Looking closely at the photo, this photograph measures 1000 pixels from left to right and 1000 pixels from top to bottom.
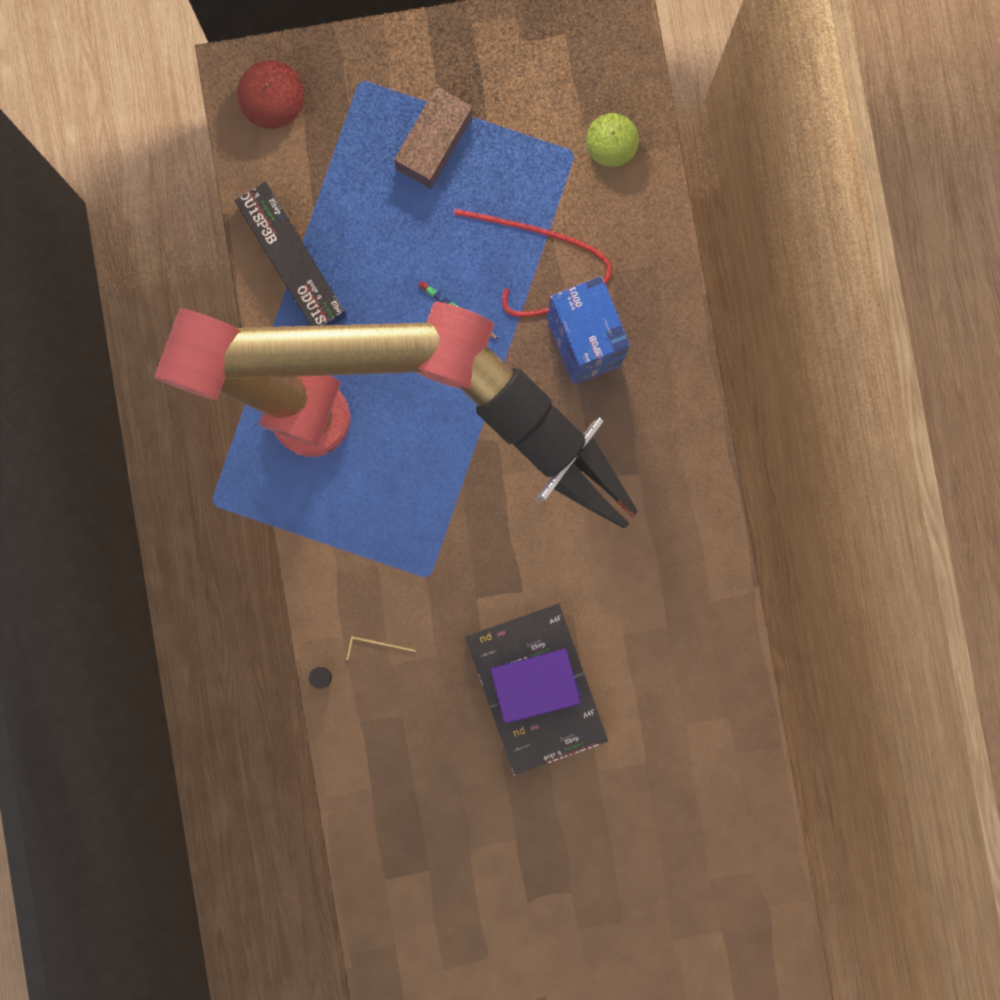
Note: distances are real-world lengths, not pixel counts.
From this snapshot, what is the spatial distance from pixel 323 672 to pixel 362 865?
243 millimetres

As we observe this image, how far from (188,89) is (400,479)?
110.0 cm

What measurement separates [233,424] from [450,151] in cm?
89.8

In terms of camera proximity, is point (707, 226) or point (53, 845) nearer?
point (53, 845)

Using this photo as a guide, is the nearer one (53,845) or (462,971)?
(53,845)

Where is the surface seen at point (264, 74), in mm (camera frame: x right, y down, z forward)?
(-288, -521, 2560)

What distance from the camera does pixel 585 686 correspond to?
2.56 meters

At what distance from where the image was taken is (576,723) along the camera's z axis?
255.2cm

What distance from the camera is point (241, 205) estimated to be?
2580mm

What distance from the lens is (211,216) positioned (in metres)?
3.39

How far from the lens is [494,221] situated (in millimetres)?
2618

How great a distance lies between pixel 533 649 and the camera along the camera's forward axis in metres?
2.56

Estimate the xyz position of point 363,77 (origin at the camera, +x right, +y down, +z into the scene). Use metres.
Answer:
(-0.172, -0.533, 2.637)

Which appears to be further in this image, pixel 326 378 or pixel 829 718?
pixel 829 718

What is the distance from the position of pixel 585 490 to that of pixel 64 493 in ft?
2.59

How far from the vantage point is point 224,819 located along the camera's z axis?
3.32 meters

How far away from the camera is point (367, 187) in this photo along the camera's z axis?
2626mm
